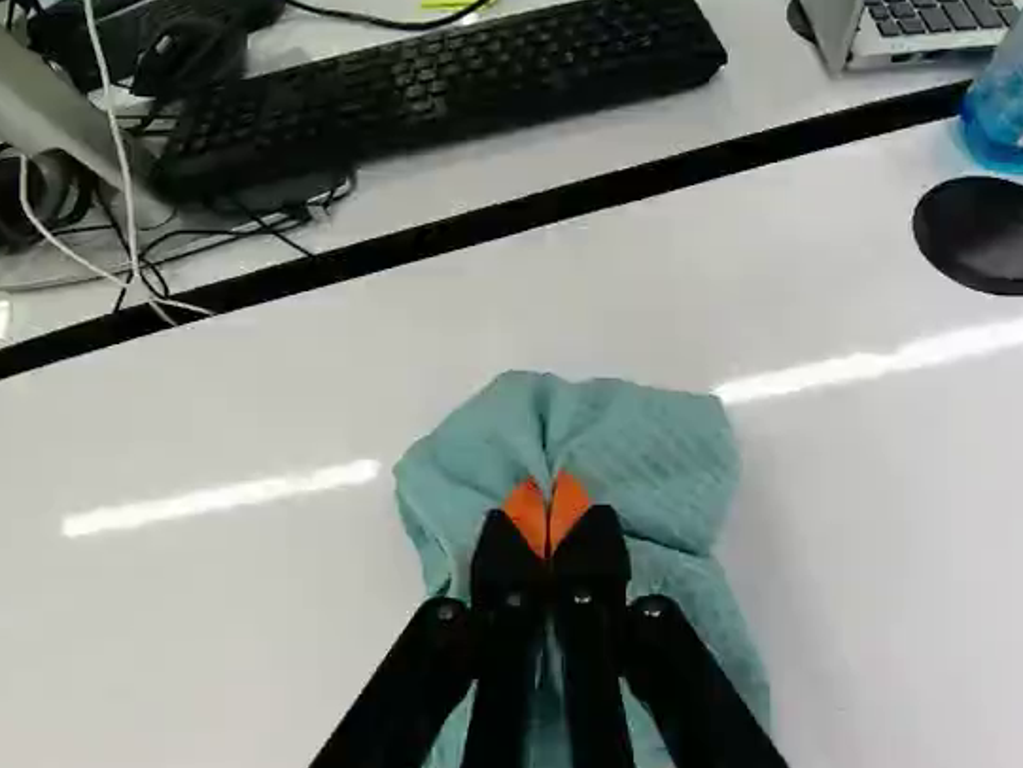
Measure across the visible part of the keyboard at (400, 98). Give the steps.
Actual span ≈ 42.9 cm
Edges: (167, 154), (710, 26)
Apparent span = √((710 − 167)² + (154 − 26)²) = 558 px
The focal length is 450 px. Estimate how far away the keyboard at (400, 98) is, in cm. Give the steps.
Distance = focal length × actual span / apparent span = 450 × 42.9 / 558 = 34.6 cm
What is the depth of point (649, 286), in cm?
29.3
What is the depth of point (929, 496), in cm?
22.6
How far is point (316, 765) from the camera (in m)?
0.088
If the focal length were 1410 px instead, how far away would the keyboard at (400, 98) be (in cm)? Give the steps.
Distance = focal length × actual span / apparent span = 1410 × 42.9 / 558 = 108.4 cm
